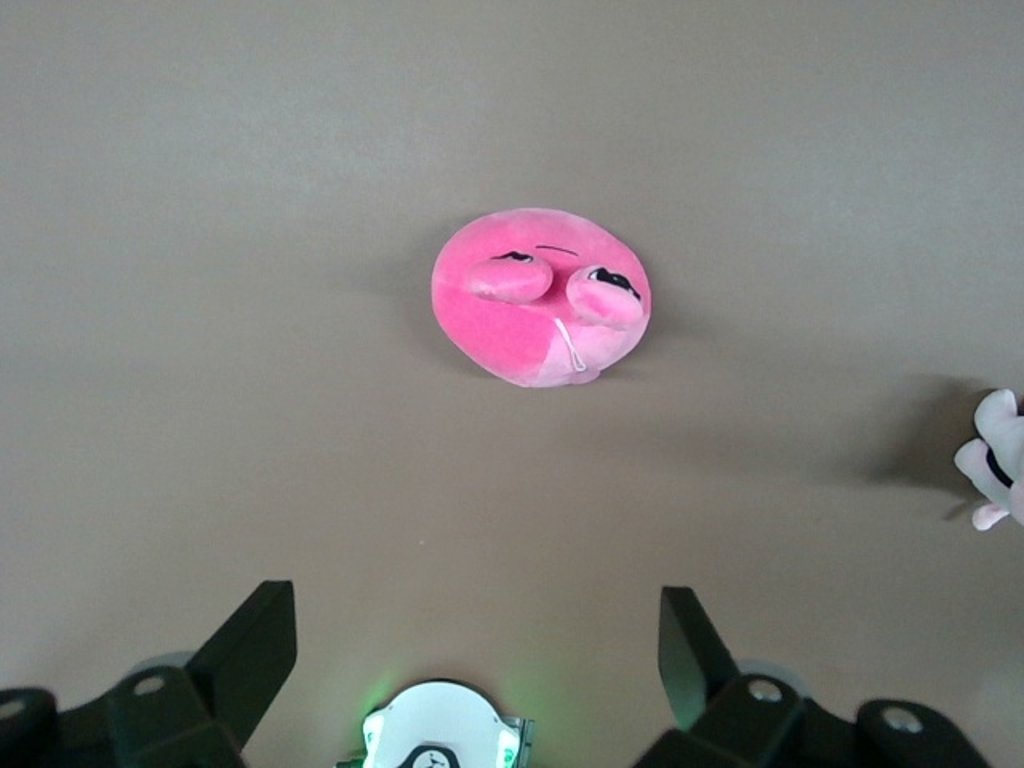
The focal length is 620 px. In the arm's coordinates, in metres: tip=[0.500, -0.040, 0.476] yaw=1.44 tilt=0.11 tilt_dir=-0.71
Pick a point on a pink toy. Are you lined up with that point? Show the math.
Pink toy: pixel (541, 296)
Spot straight below the gripper: (530, 385)
Error right in the picture ~ 0.012 m
Error up in the picture ~ 0.077 m
Picture right, in the arm's axes = (cos(yaw), sin(yaw)) = (cos(1.44), sin(1.44)) = (0.130, 0.991)
Picture up, in the arm's axes = (-sin(yaw), cos(yaw)) = (-0.991, 0.130)
Move = error right * picture right + error up * picture up = 0.012 * (0.130, 0.991) + 0.077 * (-0.991, 0.130) = (-0.075, 0.022) m
Target = tip + move = (0.500, -0.040) + (-0.075, 0.022) = (0.425, -0.018) m
Distance to move = sqrt((-0.075)**2 + 0.022**2) = 0.078 m
Lined up (within 0.02 m)? 0.078 >= 0.02, so no
